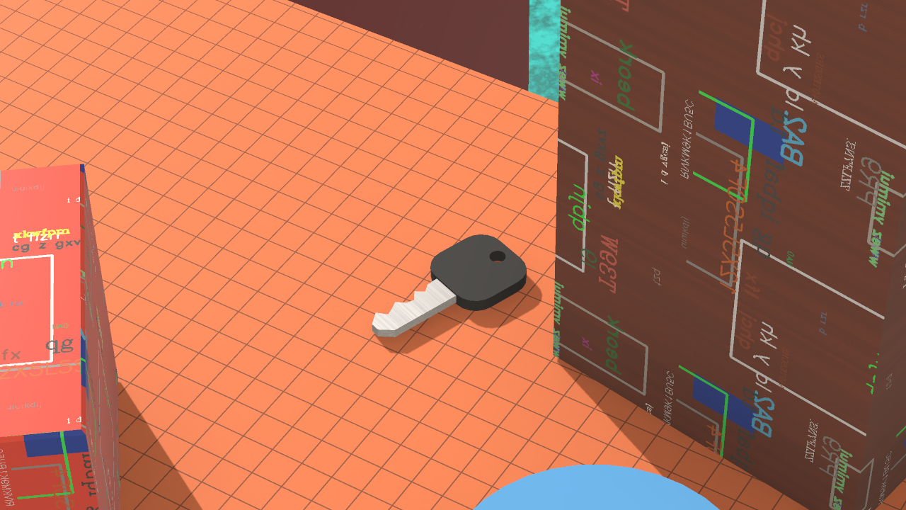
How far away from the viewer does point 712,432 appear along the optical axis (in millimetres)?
535

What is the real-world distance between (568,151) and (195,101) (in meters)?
0.15

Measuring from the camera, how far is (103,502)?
1.590 feet

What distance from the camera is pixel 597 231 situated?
0.52m

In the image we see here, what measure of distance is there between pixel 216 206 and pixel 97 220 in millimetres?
30

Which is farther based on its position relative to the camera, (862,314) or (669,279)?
(669,279)

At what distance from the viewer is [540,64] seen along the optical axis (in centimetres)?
206.2

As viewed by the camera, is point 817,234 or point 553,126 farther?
point 553,126

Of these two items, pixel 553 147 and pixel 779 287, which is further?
pixel 553 147

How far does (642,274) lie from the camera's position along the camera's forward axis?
52.1cm

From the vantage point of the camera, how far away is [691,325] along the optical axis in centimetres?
51.9

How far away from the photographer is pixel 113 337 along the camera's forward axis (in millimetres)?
568

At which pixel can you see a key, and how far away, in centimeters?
(459, 283), 57.5 centimeters

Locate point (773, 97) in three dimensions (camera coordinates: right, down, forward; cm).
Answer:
(6.2, -3.0, 46.2)

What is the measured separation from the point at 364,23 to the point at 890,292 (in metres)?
1.05

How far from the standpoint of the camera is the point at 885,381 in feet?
1.62

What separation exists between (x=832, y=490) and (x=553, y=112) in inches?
5.92

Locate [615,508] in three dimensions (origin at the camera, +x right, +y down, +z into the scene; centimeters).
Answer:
(3.4, 5.3, 50.3)
